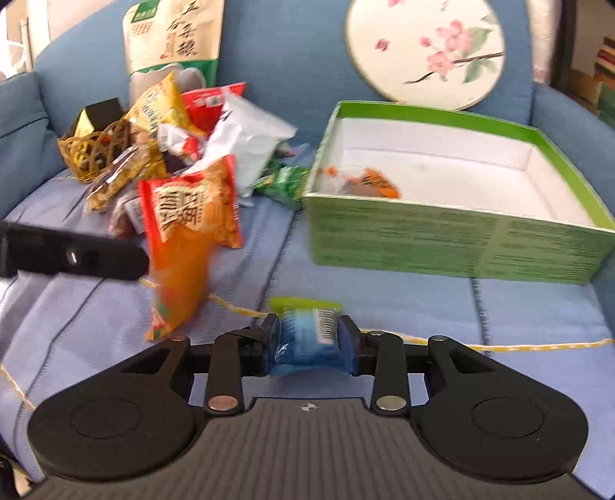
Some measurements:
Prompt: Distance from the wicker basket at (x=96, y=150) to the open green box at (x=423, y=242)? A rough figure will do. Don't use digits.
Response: Forty-five centimetres

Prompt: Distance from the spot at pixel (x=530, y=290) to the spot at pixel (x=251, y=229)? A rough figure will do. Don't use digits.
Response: Twenty-five centimetres

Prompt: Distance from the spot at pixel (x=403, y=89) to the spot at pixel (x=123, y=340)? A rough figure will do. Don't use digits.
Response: Thirty-nine centimetres

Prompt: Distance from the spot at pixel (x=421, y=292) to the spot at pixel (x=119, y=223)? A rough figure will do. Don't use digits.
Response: Twenty-seven centimetres

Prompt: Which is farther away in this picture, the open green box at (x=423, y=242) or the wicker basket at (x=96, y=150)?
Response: The wicker basket

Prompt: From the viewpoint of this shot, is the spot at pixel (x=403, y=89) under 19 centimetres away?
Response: No

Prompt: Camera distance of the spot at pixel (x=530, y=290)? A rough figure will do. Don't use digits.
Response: Eighteen centimetres

